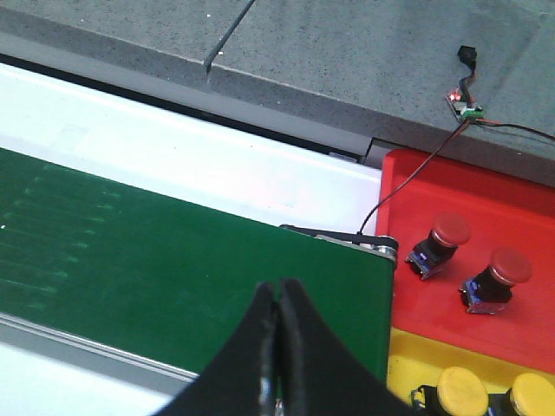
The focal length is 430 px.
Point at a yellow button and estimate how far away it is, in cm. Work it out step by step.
Pixel: (461, 392)
Edges: (437, 391), (486, 391)
Apparent size = 486 - 437 = 49 px
Real size ≈ 3.6 cm
Distance = focal length × real size / apparent size = 430 × 3.6 / 49 = 31.6 cm
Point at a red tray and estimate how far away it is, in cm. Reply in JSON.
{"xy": [509, 211], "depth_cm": 55.3}
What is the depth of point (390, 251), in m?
0.403
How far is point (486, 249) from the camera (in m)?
0.509
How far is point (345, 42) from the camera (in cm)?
59.4
